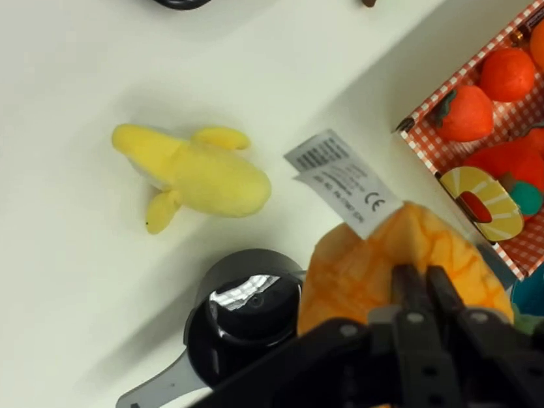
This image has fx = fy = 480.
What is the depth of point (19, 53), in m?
0.379
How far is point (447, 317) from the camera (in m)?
0.135
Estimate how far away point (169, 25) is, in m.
0.404
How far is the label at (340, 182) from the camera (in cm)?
18.3
